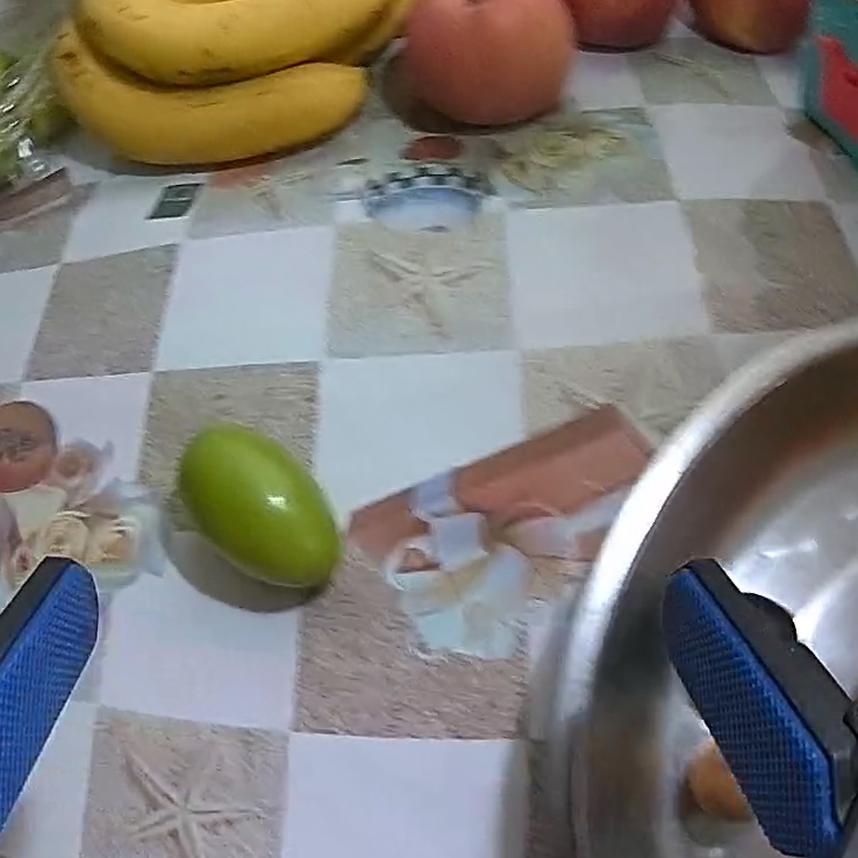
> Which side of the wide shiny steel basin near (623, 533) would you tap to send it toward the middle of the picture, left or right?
right
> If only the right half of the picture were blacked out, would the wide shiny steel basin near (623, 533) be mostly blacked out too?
yes
